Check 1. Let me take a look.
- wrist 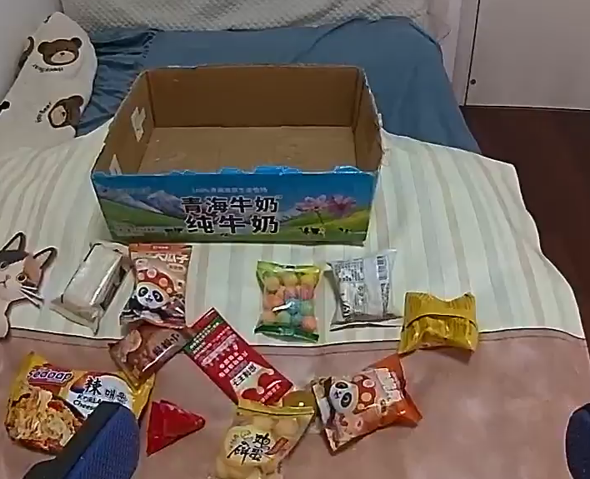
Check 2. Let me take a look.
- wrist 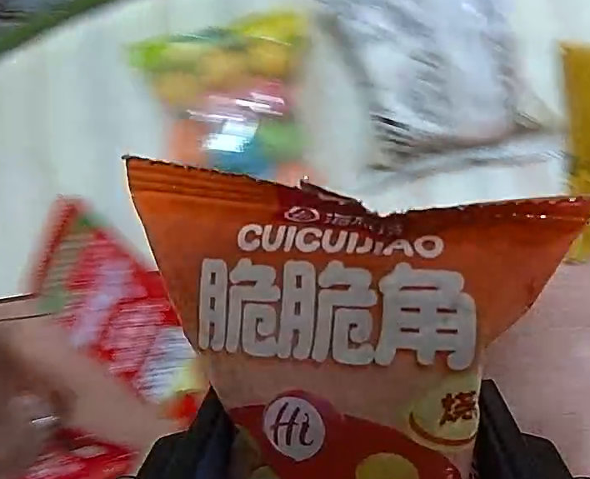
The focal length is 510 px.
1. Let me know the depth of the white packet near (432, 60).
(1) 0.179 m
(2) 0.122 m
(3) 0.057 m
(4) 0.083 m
1
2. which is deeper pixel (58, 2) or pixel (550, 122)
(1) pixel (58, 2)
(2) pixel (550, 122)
1
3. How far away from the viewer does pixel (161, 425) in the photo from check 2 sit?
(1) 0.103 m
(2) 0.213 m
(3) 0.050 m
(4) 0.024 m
2
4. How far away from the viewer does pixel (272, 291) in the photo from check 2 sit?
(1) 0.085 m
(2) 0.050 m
1
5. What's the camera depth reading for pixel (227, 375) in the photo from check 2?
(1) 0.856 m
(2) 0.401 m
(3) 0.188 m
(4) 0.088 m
4
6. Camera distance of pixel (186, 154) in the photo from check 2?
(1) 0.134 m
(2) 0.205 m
2
